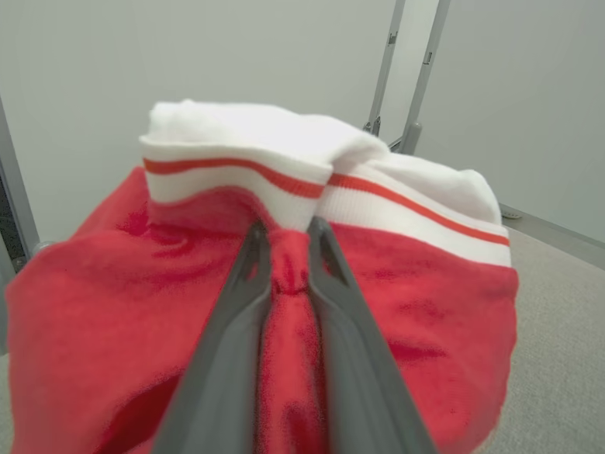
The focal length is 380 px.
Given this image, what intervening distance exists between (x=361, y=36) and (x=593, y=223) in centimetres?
73.5

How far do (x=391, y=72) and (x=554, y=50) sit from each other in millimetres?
405

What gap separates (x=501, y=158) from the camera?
3.561ft

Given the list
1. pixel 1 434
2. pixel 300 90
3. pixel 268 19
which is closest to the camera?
pixel 1 434

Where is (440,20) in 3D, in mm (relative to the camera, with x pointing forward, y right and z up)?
(1024, 386, 576)

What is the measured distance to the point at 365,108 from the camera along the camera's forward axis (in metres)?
1.08

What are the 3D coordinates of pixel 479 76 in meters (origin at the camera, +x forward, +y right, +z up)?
(1.014, 0.484, 0.411)

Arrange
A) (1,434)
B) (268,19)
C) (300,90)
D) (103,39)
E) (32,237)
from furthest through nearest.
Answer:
(300,90)
(268,19)
(32,237)
(103,39)
(1,434)

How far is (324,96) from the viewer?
3.012ft

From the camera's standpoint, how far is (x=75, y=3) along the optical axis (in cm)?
45.2

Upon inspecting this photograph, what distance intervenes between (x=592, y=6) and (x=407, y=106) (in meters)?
0.55

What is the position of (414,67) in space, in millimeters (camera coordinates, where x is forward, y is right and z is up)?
(1176, 354, 504)

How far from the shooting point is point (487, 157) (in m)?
1.11

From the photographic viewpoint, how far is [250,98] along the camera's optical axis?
741 mm

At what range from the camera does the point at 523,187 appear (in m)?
1.06

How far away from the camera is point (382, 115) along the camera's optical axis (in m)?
1.16

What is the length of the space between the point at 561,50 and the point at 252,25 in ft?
2.43

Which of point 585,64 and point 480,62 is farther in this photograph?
point 480,62

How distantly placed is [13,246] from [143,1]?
397 mm

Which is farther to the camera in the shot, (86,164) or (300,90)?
(300,90)

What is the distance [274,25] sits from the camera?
705mm

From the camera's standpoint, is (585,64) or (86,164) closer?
(86,164)

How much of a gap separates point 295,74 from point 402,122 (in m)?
0.58
